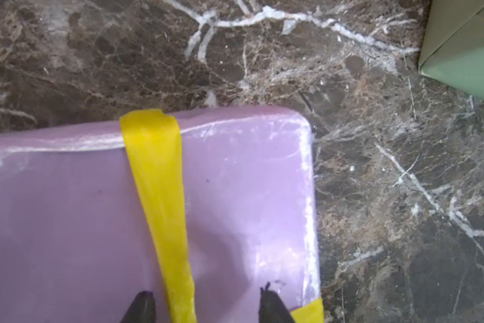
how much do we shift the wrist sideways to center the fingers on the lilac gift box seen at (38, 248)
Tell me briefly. Something like 1.9 in left.
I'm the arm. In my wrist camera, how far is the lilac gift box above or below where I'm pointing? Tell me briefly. Go 0.9 in up.
